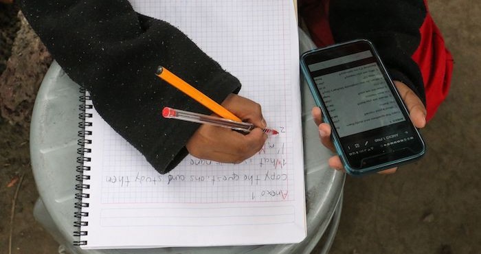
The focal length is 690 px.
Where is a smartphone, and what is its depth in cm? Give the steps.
Position in the image: (361, 108)
Endpoints: (325, 47), (396, 165)
Size in pixels = √((396 - 325)² + (165 - 47)²) = 138 px
Physical size ≈ 15.1 cm
Distance from the camera = focal length · physical size / size in pixels = 690 · 15.1 / 138 = 75.5 cm
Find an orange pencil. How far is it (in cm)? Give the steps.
Position in the image: (194, 93)
Endpoints: (157, 69), (241, 121)
Size in pixels = √((241 - 157)² + (121 - 69)²) = 99 px
Physical size ≈ 9.5 cm
Distance from the camera = focal length · physical size / size in pixels = 690 · 9.5 / 99 = 66.2 cm
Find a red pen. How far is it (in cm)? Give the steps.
Position in the image: (211, 121)
Endpoints: (162, 111), (277, 133)
Size in pixels = √((277 - 162)² + (133 - 111)²) = 117 px
Physical size ≈ 11.3 cm
Distance from the camera = focal length · physical size / size in pixels = 690 · 11.3 / 117 = 66.6 cm
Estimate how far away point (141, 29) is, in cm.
72.2
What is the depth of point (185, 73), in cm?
69.9
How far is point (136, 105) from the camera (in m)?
0.701
